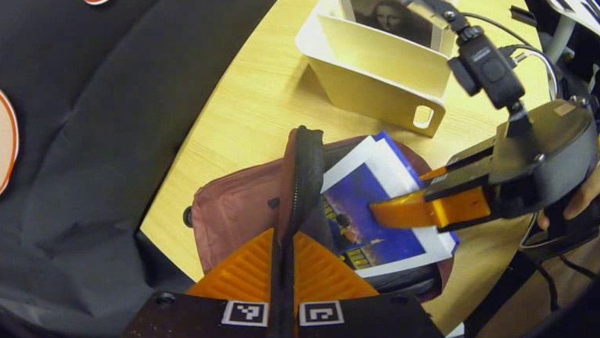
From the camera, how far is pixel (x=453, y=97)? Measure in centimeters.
41 centimeters
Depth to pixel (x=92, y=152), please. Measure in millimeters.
308 millimeters
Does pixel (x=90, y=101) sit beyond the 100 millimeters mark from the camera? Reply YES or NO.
YES
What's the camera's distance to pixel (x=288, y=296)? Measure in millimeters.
88 millimeters
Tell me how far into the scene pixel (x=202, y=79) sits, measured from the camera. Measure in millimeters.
501 millimeters
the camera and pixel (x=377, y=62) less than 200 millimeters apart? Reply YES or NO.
NO
